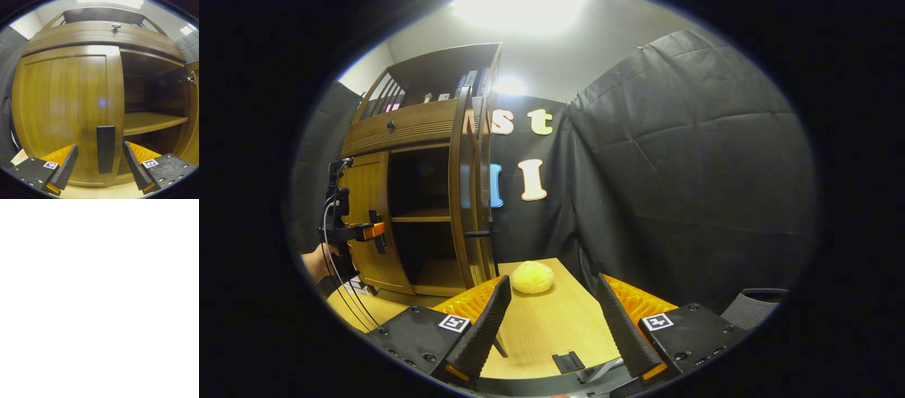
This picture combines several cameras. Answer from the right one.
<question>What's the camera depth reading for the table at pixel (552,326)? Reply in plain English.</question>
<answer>It's about 418 mm away.</answer>
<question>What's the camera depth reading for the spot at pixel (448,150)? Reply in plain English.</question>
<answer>It's about 419 mm away.</answer>
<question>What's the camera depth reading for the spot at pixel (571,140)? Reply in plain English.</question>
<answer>It's about 1297 mm away.</answer>
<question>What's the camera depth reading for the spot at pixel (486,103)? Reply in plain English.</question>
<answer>It's about 434 mm away.</answer>
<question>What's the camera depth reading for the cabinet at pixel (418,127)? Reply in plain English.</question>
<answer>It's about 335 mm away.</answer>
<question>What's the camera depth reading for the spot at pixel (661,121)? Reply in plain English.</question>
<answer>It's about 543 mm away.</answer>
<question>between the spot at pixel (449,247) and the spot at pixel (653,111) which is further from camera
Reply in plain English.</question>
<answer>Looks like the spot at pixel (449,247).</answer>
